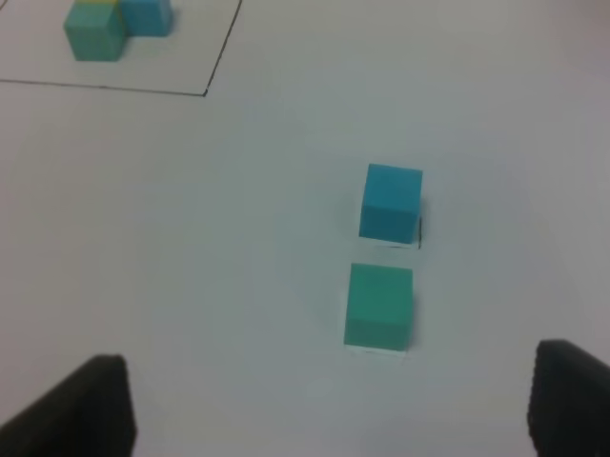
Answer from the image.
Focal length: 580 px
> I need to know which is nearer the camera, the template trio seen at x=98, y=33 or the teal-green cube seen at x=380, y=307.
the teal-green cube
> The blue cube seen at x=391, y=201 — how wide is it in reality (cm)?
roughly 4.1 centimeters
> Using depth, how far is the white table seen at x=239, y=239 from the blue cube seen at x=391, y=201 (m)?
roughly 0.117 meters
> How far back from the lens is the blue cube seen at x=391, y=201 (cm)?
roughly 41.2 centimeters
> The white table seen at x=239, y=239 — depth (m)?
roughly 0.439 meters
